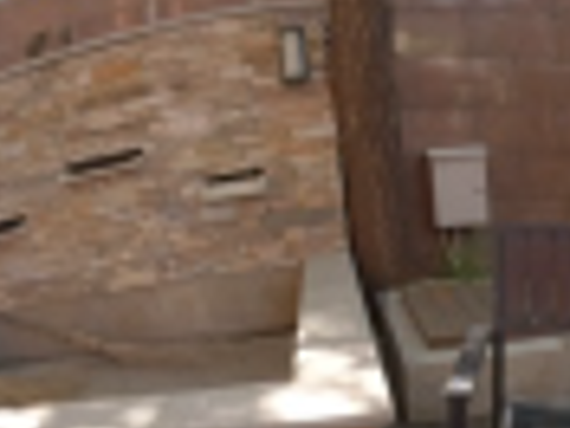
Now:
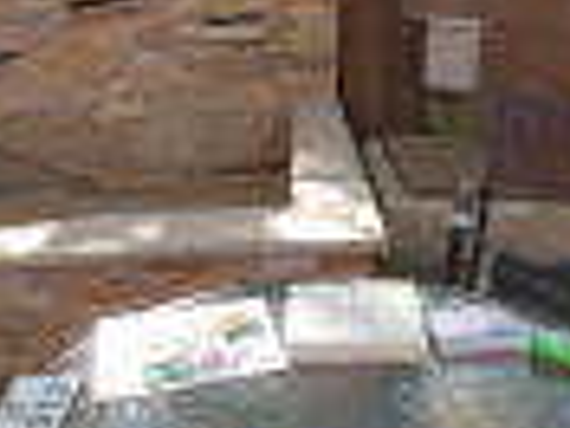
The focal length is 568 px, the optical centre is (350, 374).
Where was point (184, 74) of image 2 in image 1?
[192, 237]
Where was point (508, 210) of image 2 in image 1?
[534, 348]
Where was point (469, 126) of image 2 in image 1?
[486, 262]
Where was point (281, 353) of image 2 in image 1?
out of view
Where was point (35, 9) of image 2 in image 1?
[38, 172]
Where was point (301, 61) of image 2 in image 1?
[307, 214]
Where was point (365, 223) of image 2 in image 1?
[371, 393]
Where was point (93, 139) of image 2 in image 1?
[109, 308]
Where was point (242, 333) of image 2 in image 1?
out of view
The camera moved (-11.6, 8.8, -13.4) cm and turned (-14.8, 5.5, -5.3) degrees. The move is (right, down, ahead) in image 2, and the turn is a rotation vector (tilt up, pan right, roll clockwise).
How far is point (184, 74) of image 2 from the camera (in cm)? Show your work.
In image 1: (192, 237)
Lens distortion: too large to triangulate
Depth by eye ≈ 274.0 cm
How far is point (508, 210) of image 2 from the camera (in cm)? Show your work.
In image 1: (534, 348)
Lens distortion: too large to triangulate
Depth by eye ≈ 230.0 cm
